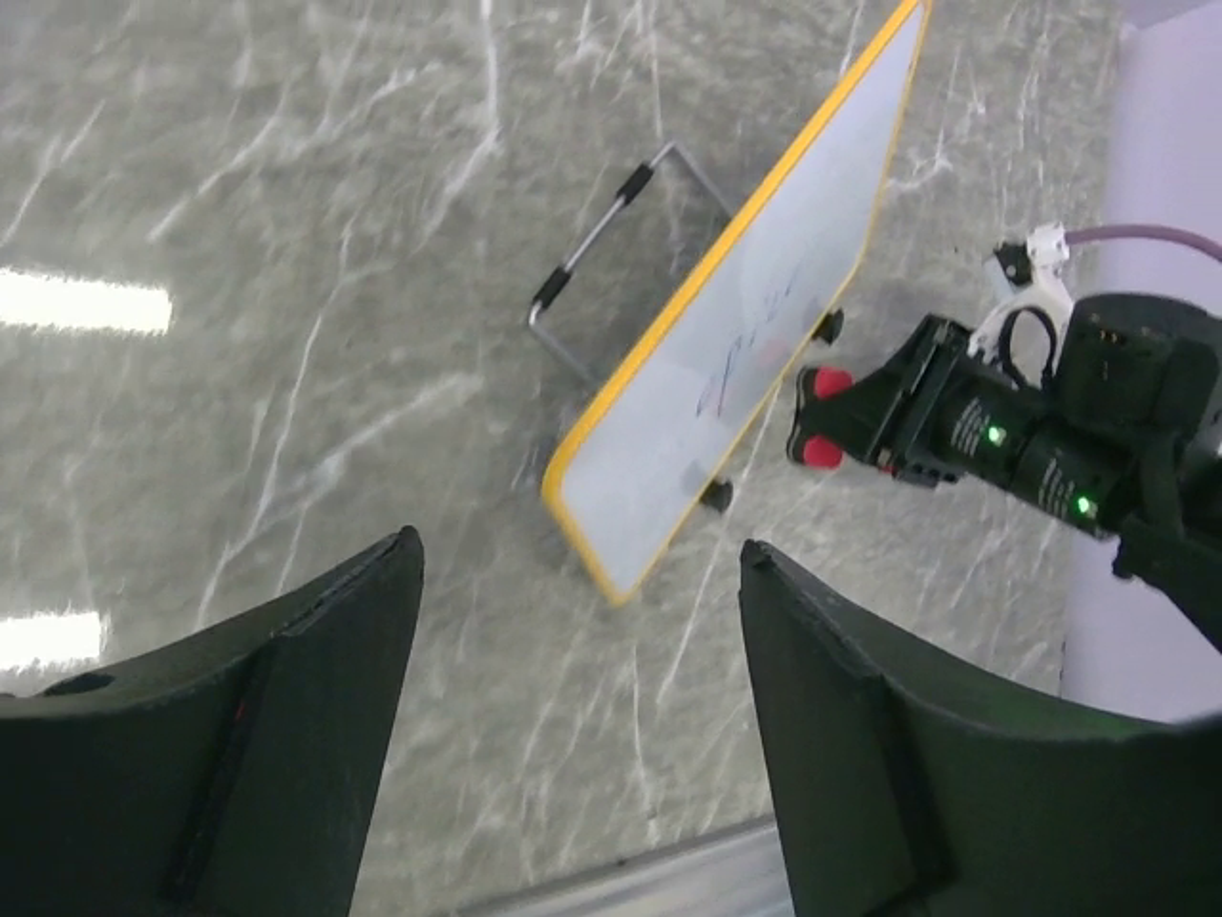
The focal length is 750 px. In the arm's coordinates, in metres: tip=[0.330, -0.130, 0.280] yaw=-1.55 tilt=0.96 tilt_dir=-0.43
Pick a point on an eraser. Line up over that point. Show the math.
Eraser: pixel (823, 455)
Spot straight below the gripper: (317, 472)
Error right in the image ≈ 0.337 m
Error up in the image ≈ 0.005 m
Image right, in the arm's axes = (cos(yaw), sin(yaw)) = (cos(-1.55), sin(-1.55)) = (0.021, -1.000)
Image up, in the arm's axes = (-sin(yaw), cos(yaw)) = (1.000, 0.021)
Move = error right × image right + error up × image up = 0.337 × (0.021, -1.000) + 0.005 × (1.000, 0.021) = (0.012, -0.337) m
New position = tip + move = (0.330, -0.130) + (0.012, -0.337) = (0.342, -0.467) m
Distance to move = √(0.012² + (-0.337)²) = 0.337 m
Lined up already (within 0.02 m)? 0.337 ≥ 0.02, so no
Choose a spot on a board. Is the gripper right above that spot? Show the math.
Board: pixel (755, 325)
Spot straight below the gripper: (317, 472)
Error right in the image ≈ 0.193 m
Error up in the image ≈ 0.076 m
Image right, in the arm's axes = (cos(yaw), sin(yaw)) = (cos(-1.55), sin(-1.55)) = (0.021, -1.000)
Image up, in the arm's axes = (-sin(yaw), cos(yaw)) = (1.000, 0.021)
Move = error right × image right + error up × image up = 0.193 × (0.021, -1.000) + 0.076 × (1.000, 0.021) = (0.080, -0.191) m
New position = tip + move = (0.330, -0.130) + (0.080, -0.191) = (0.410, -0.321) m
Distance to move = √(0.080² + (-0.191)²) = 0.207 m
Lined up (within 0.02 m)? 0.207 ≥ 0.02, so no
